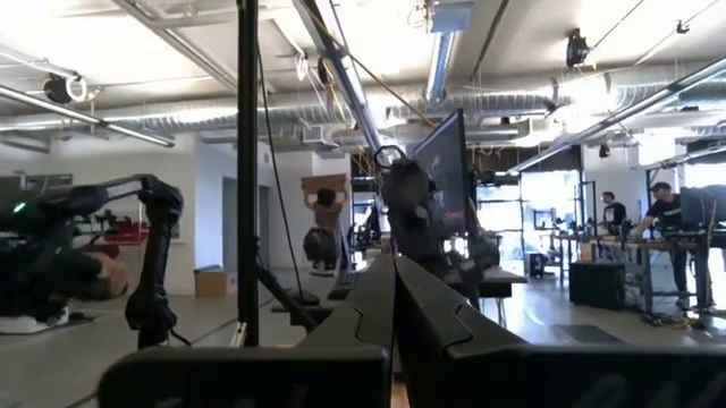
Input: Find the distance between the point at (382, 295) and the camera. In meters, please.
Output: around 0.078 meters
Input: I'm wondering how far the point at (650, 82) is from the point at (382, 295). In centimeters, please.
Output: around 504.0 centimeters
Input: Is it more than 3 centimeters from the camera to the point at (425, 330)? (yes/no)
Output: yes
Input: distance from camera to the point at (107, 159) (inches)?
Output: around 204.7 inches
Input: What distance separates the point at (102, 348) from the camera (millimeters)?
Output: around 3424 millimeters
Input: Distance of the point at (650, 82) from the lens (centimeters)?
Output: around 385.4 centimeters
